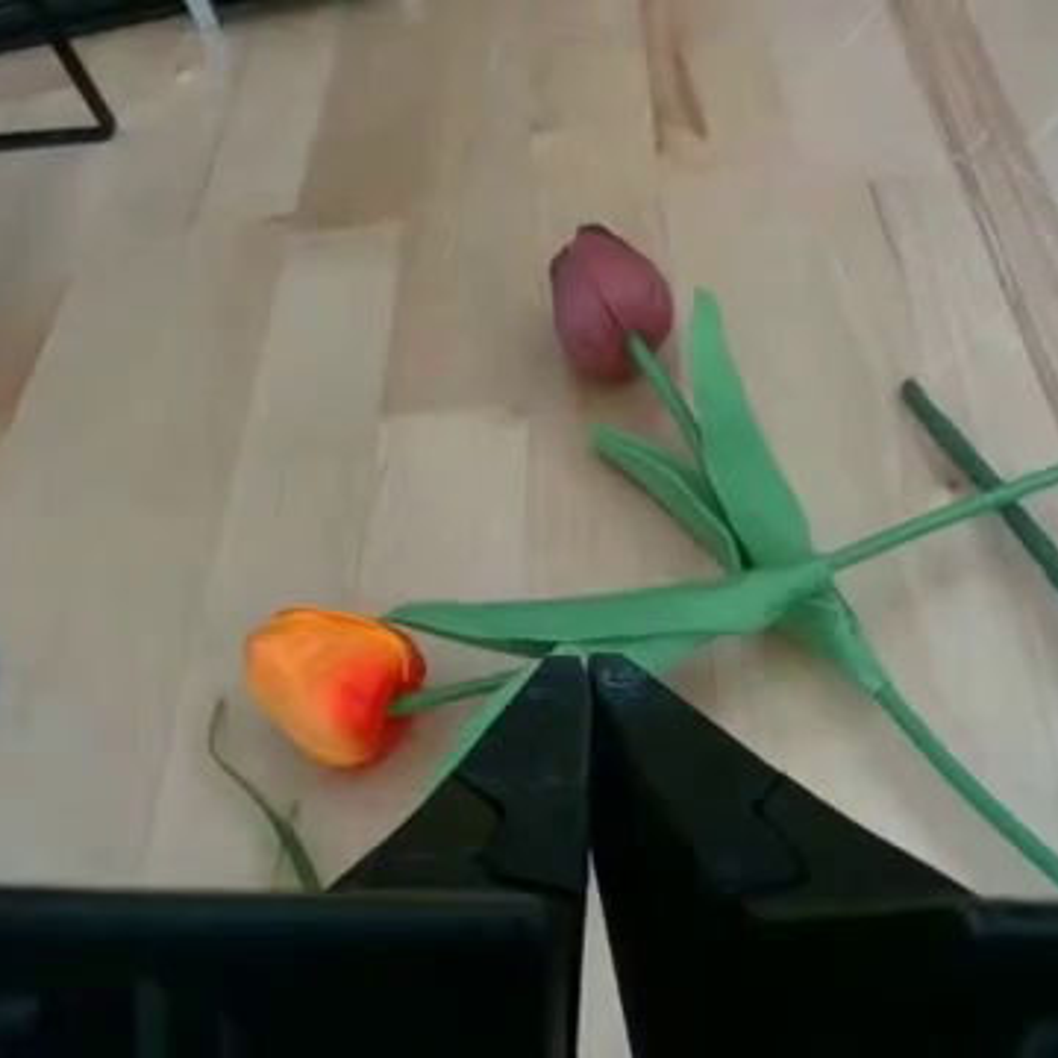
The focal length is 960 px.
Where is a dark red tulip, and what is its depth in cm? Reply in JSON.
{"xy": [612, 295], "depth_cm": 26.6}
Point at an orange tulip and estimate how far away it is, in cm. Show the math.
Position in the image: (336, 683)
Edge pixels: (246, 663), (393, 705)
Size in the image = sqrt((393 - 246)**2 + (705 - 663)**2) = 153 px
Real size ~ 3.7 cm
Distance from the camera = focal length * real size / size in the image = 960 * 3.7 / 153 = 23.2 cm
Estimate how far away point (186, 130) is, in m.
0.434
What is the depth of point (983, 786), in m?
0.203
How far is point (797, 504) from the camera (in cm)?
25.2
